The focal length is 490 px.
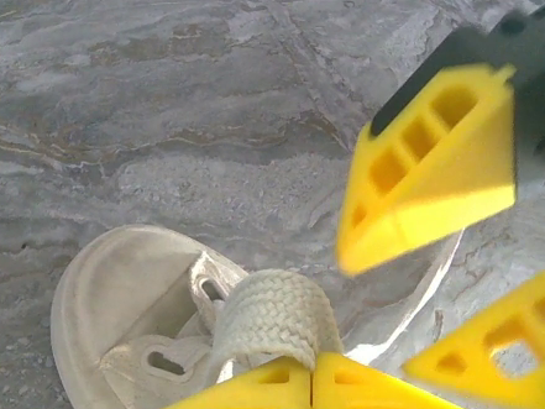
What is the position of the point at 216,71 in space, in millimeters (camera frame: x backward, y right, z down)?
(-387, -44, -106)

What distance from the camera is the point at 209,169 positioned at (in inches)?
13.07

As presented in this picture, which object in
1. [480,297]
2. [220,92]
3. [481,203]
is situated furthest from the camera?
[220,92]

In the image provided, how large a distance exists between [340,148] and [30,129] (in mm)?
213

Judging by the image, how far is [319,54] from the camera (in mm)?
426

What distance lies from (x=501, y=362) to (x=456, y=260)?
0.073 m

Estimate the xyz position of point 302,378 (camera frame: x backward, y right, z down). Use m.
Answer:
(-0.079, 0.005, 0.028)

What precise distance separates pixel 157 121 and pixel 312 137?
113mm

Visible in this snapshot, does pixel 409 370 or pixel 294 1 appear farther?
pixel 294 1

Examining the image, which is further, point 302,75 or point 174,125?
point 302,75

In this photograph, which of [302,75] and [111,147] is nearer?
[111,147]

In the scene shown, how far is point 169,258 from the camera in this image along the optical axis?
234mm

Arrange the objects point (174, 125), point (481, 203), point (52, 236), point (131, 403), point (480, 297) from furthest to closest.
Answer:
point (174, 125), point (480, 297), point (52, 236), point (131, 403), point (481, 203)

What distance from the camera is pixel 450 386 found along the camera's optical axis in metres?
0.104

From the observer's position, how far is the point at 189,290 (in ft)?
0.743

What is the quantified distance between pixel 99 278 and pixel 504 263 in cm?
27.1

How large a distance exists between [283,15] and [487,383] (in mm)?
412

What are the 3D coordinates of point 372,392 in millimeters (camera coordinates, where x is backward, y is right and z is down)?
(-73, 15, 29)

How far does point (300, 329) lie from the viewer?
8.5 centimetres

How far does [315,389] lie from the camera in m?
0.075

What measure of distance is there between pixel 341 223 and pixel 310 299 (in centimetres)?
4.6

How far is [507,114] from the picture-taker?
113 millimetres

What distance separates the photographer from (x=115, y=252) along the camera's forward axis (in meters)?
0.230
